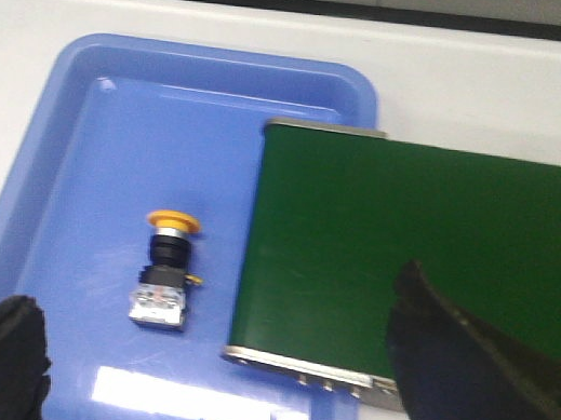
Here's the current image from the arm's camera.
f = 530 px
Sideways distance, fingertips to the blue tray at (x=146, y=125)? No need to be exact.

5 cm left.

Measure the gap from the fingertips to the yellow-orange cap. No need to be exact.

25 cm.

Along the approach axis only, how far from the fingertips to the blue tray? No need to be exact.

33 cm.

